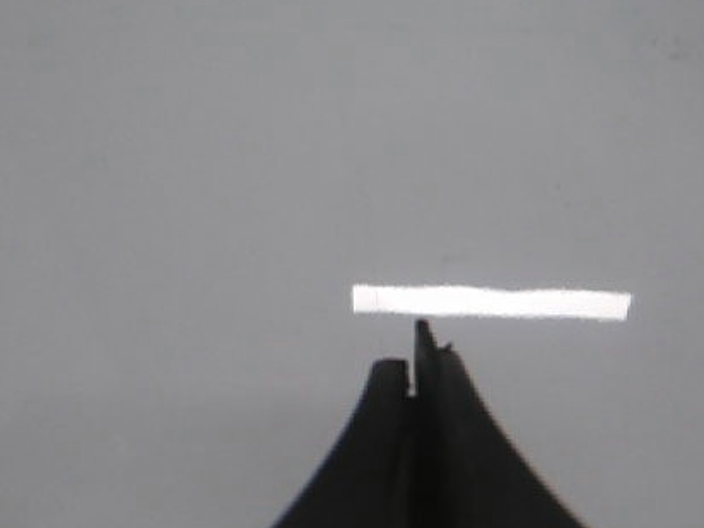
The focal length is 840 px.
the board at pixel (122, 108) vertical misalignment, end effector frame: 23 millimeters down
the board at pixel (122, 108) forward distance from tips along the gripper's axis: 252 millimeters
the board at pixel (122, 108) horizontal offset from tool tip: 126 millimeters left
